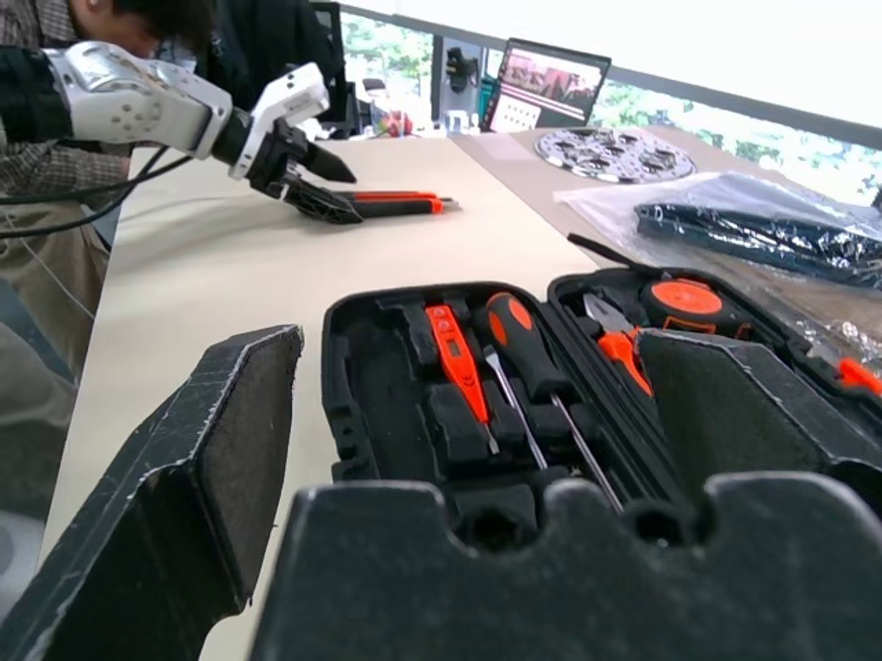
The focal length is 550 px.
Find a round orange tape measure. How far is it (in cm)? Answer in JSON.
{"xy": [678, 303], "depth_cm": 36.5}
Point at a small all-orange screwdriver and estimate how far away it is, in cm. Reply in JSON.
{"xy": [458, 361], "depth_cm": 31.9}
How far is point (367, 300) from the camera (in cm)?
35.5
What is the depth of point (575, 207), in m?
0.584
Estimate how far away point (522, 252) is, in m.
0.494
